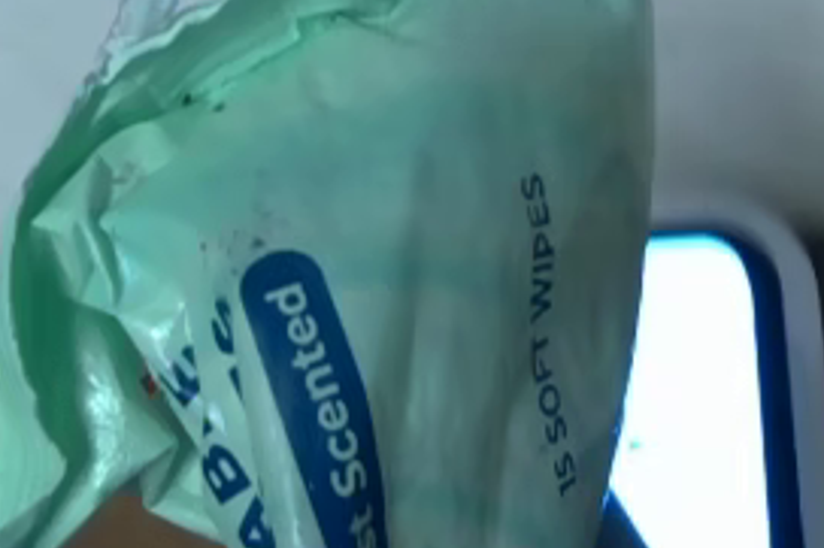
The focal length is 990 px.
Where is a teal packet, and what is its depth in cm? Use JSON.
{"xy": [307, 340], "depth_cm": 7.0}
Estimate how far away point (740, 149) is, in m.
0.277
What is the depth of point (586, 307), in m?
0.078
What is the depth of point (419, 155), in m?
0.074
